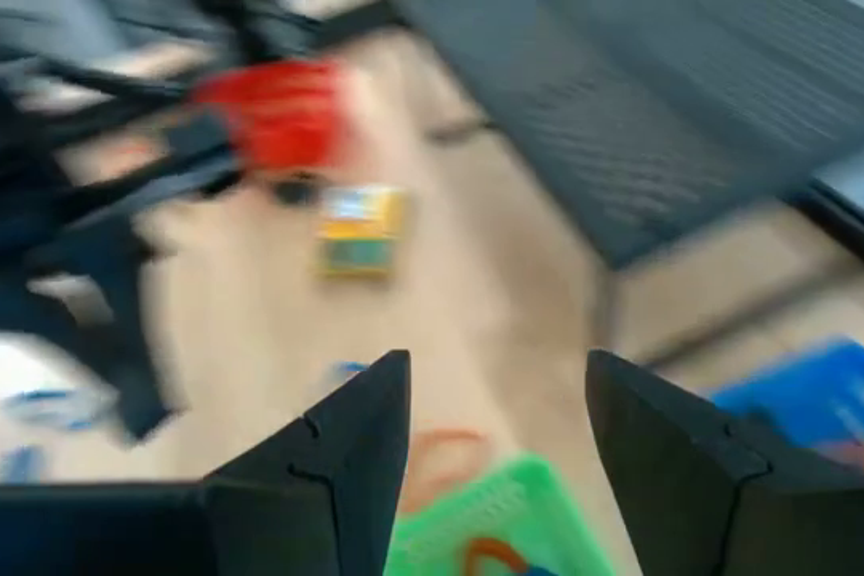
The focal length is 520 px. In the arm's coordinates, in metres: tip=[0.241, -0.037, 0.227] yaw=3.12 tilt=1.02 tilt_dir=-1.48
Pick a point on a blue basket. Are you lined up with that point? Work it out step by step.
Blue basket: at (831, 397)
Going straight down, the gripper lands at: (549, 566)
Gap right in the picture ≈ 0.177 m
Gap up in the picture ≈ 0.083 m
Picture right, in the arm's axes = (cos(yaw), sin(yaw)) = (cos(3.12), sin(3.12)) = (-1.000, 0.022)
Picture up, in the arm's axes = (-sin(yaw), cos(yaw)) = (-0.022, -1.000)
Move = gap right * picture right + gap up * picture up = 0.177 * (-1.000, 0.022) + 0.083 * (-0.022, -1.000) = (-0.179, -0.079) m
New position = tip + move = (0.241, -0.037) + (-0.179, -0.079) = (0.062, -0.116) m
Distance to move = sqrt((-0.179)^2 + (-0.079)^2) = 0.196 m
Lined up (within 0.02 m)? 0.196 >= 0.02, so no
